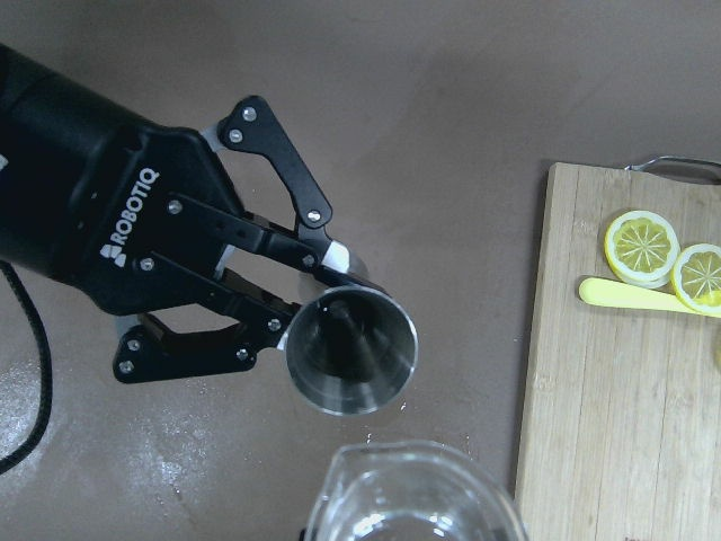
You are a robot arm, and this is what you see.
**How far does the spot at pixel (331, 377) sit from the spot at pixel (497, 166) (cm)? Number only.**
30

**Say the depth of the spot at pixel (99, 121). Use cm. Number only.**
19

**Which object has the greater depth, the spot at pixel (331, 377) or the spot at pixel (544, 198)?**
spot at pixel (544, 198)

